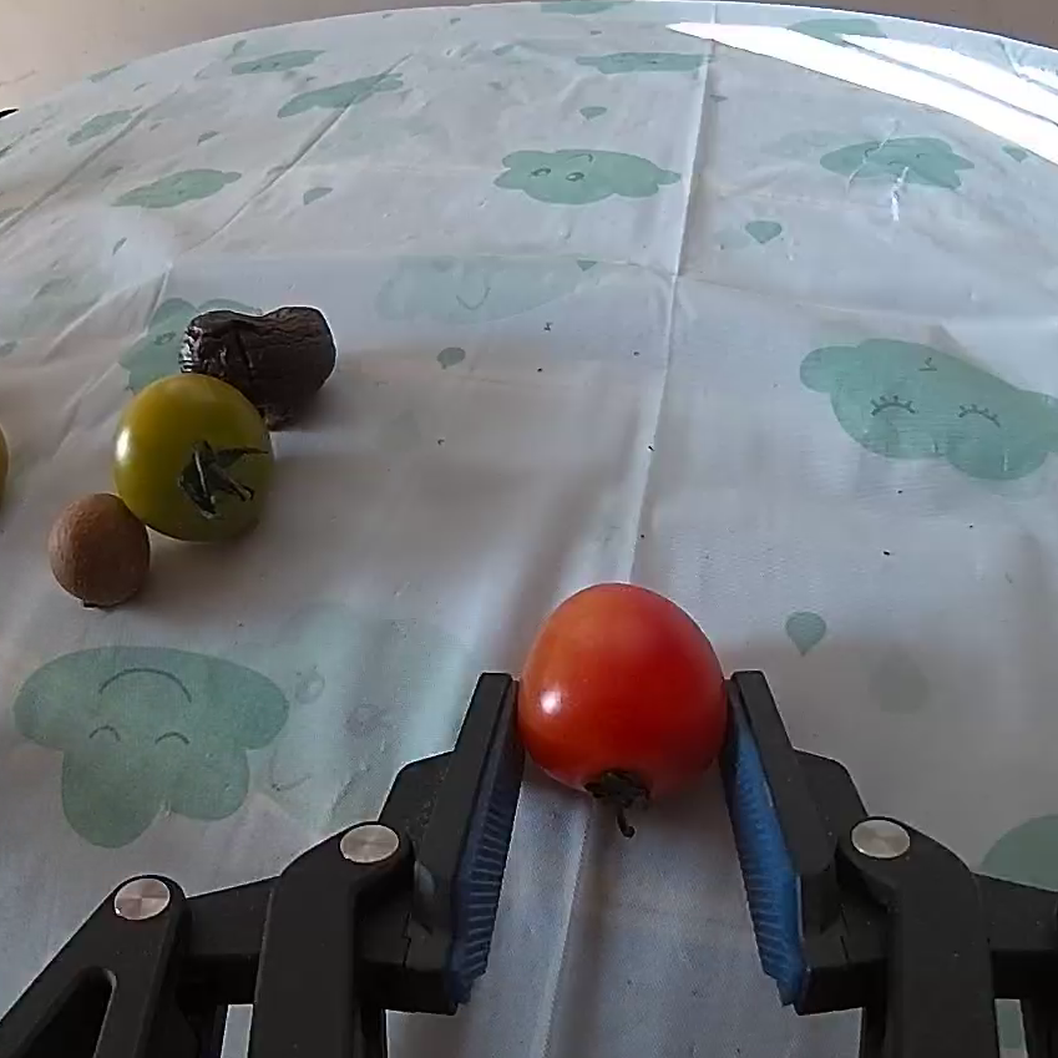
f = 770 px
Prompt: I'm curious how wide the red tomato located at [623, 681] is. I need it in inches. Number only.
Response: 1.2

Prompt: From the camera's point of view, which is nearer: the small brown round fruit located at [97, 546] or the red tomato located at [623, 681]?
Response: red tomato

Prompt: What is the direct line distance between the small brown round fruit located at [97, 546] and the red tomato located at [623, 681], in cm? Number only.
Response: 11.4

